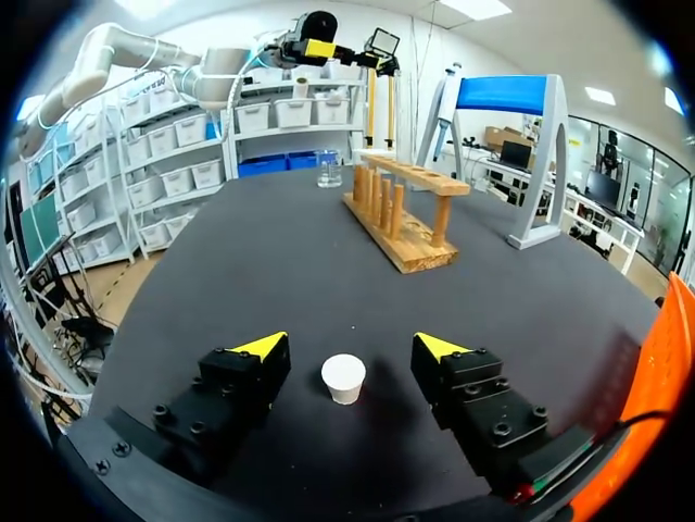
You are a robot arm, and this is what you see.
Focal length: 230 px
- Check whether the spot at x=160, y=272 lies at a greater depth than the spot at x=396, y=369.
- yes
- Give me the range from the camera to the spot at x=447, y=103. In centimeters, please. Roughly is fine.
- It's 34 centimeters away.
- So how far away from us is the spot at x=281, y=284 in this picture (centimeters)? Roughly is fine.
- Its depth is about 20 centimeters.
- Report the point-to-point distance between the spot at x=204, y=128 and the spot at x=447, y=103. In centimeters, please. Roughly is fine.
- My estimate is 189 centimeters.
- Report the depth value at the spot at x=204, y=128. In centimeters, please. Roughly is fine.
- I'd say 138 centimeters.
